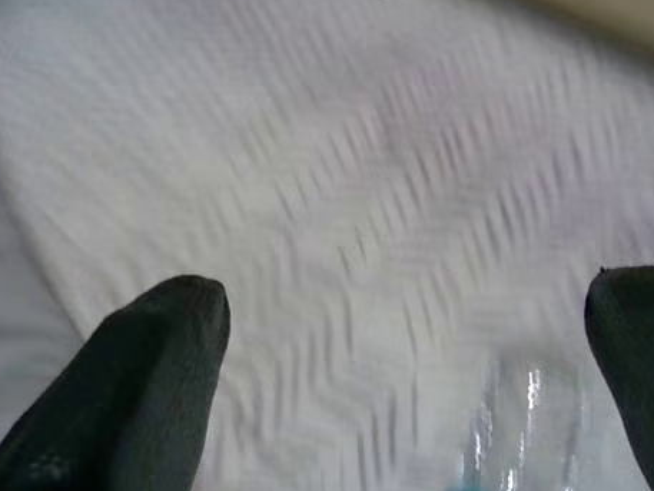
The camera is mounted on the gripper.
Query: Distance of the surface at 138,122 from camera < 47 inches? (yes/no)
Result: Yes
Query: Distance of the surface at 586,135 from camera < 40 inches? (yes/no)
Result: Yes
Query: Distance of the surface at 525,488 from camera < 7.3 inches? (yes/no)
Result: No
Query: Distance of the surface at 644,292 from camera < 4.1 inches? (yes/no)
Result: Yes
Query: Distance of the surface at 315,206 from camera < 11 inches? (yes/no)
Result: No
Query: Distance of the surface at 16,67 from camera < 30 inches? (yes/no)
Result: Yes
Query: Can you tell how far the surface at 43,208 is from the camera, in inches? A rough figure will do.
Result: ~19 inches
